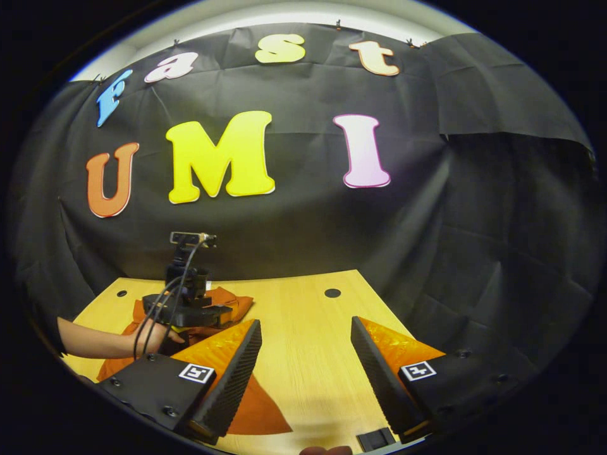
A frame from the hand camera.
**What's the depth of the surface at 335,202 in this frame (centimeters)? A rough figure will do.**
65

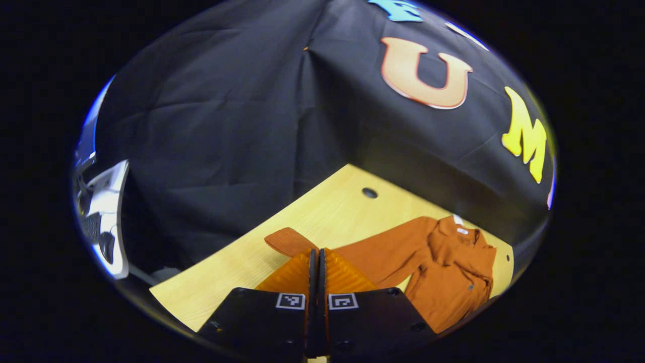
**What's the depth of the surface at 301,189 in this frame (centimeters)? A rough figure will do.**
64

